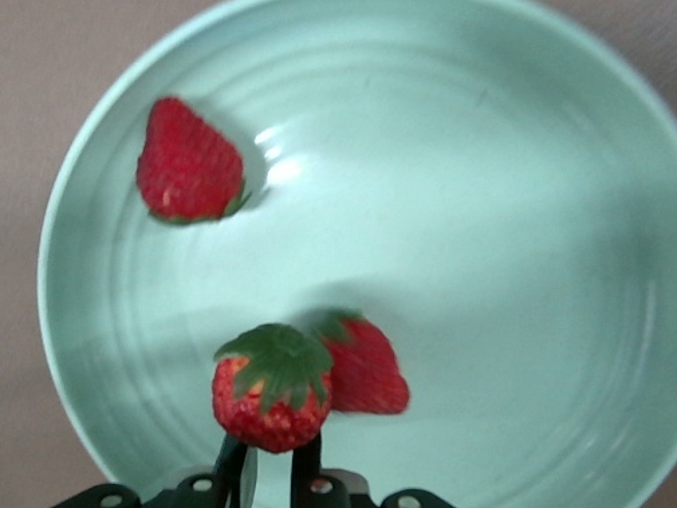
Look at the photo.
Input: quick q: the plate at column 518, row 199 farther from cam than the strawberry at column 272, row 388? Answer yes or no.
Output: yes
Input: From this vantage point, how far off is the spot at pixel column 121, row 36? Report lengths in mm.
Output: ~161 millimeters
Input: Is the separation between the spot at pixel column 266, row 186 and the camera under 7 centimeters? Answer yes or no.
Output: no
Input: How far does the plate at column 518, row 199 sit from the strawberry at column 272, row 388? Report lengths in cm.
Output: ~9.2 centimeters
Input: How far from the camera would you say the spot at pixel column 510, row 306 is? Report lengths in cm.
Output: ~16.9 centimeters
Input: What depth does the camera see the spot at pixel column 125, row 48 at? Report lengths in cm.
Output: ~16.2 centimeters
